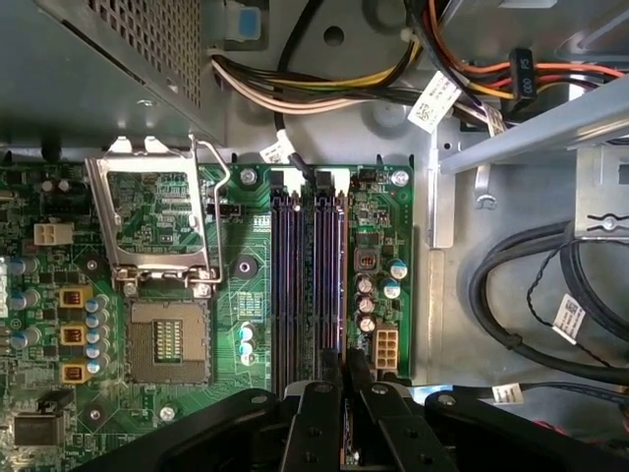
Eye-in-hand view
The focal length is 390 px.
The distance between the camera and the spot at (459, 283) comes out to 203 mm.
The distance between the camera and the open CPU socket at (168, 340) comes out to 189 mm.
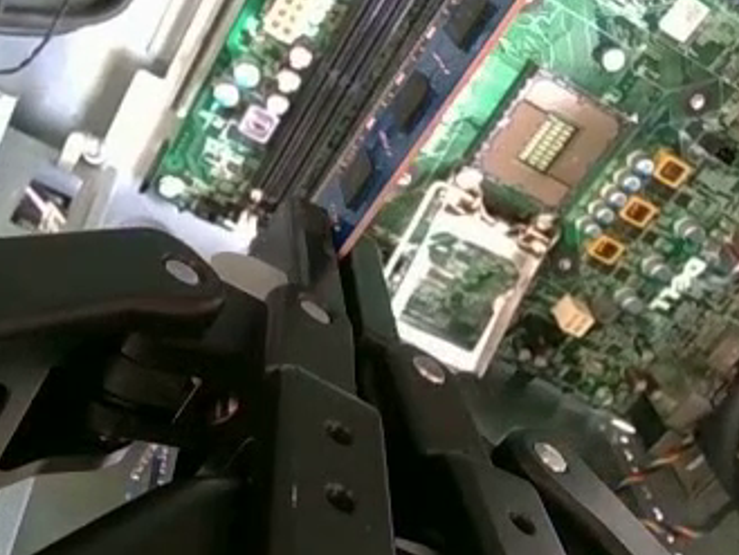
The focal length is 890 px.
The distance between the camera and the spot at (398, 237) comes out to 340 mm.
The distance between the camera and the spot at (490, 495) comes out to 95 mm.
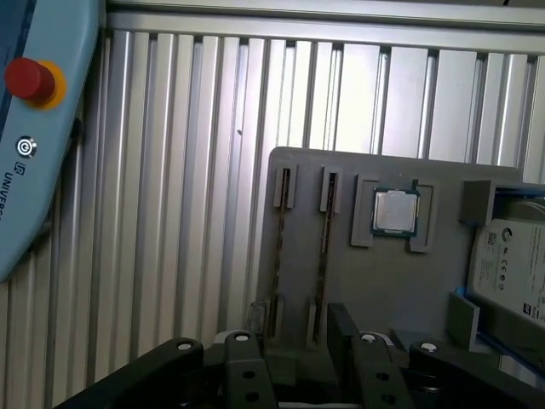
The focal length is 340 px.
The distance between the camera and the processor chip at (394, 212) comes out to 265 mm.
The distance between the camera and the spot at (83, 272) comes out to 301 mm.
